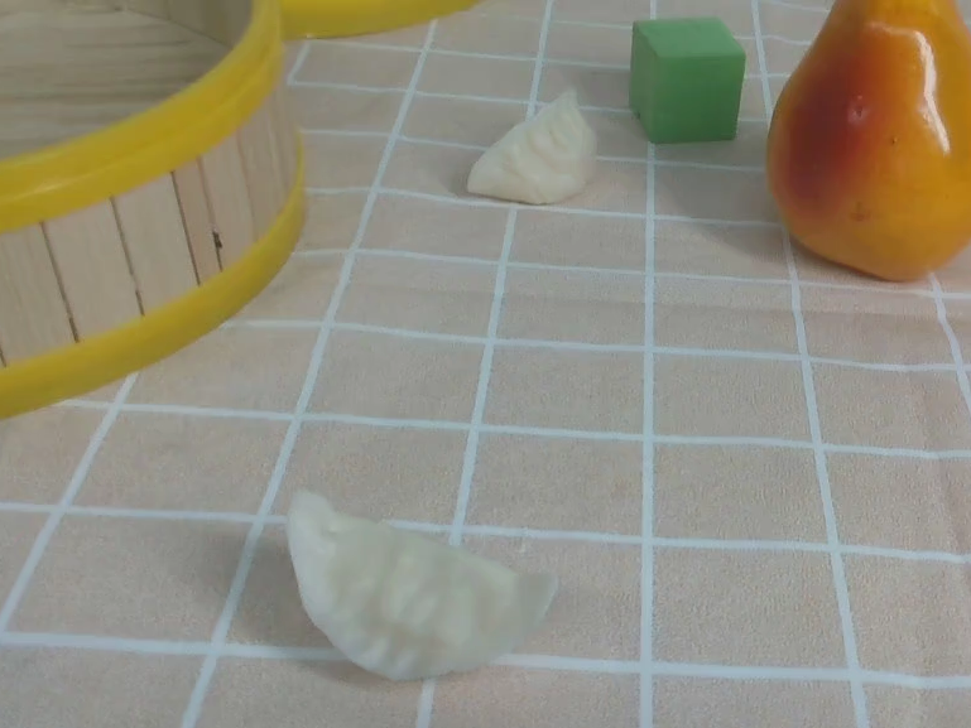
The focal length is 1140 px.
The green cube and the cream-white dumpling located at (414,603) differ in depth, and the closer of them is the cream-white dumpling.
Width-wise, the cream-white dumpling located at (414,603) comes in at 3.2 cm.
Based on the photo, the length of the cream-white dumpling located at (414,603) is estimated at 5.3 cm.
